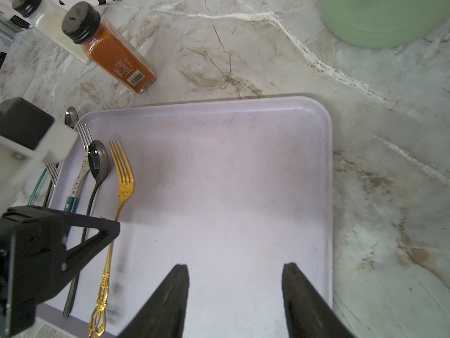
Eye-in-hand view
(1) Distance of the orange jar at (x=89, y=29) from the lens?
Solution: 8.6 inches
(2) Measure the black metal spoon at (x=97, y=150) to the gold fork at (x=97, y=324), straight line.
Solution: 7.8 inches
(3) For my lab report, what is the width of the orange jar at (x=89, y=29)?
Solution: 1.8 inches
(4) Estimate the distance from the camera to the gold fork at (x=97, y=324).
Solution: 8.9 inches
